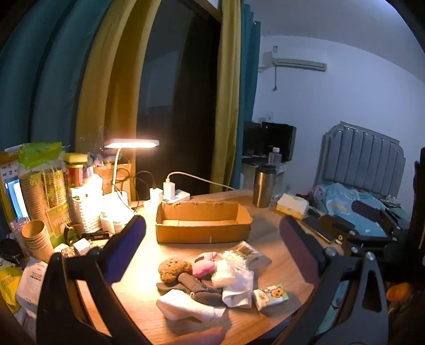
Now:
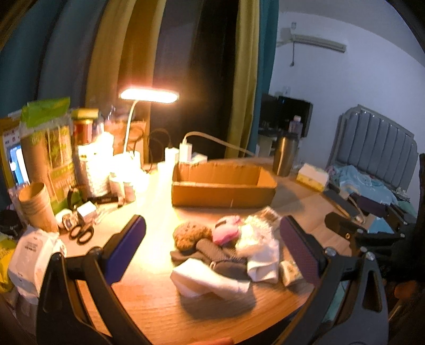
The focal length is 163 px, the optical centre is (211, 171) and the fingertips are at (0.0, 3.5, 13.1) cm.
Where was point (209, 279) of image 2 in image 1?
[189, 306]
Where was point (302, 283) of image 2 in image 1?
[275, 308]
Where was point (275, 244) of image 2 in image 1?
[249, 275]
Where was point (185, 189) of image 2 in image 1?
[167, 229]
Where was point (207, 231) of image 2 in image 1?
[187, 266]
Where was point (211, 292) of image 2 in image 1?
[191, 316]
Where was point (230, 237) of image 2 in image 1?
[207, 270]
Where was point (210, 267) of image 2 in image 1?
[190, 296]
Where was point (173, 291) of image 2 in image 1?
[160, 315]
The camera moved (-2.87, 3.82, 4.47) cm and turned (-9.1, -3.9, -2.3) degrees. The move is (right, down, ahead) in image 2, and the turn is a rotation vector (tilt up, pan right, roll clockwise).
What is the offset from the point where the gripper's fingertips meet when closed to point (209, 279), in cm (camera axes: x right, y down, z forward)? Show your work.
Match in image 1: (189, 306)
Lens distortion: too large to triangulate
Depth ≈ 19.0 cm
Right of the camera ≈ -0.3 cm
Down from the camera ≈ 15.0 cm
Offset = (right, down, depth) - fingertips = (-0.3, 15.0, 19.0) - (0.0, 3.5, 13.1) = (-0.3, 11.5, 5.9) cm
Would the fingertips close on that exact spot? no
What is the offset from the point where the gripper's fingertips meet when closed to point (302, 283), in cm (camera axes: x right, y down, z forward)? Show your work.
Match in image 1: (275, 308)
Lens distortion: too large to triangulate
Depth ≈ 20.4 cm
Right of the camera ≈ 16.3 cm
Down from the camera ≈ 19.9 cm
Offset = (right, down, depth) - fingertips = (16.3, 19.9, 20.4) - (0.0, 3.5, 13.1) = (16.3, 16.4, 7.3) cm
Would the fingertips close on that exact spot? no
